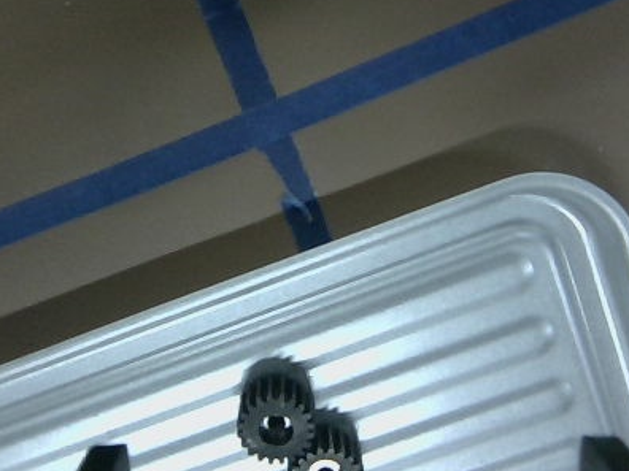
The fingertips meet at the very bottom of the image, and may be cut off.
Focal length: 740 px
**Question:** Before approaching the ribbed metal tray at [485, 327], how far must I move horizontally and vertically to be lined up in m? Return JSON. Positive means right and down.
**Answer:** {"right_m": 0.041, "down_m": -0.014}

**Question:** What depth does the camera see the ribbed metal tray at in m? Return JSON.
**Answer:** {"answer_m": 0.207}

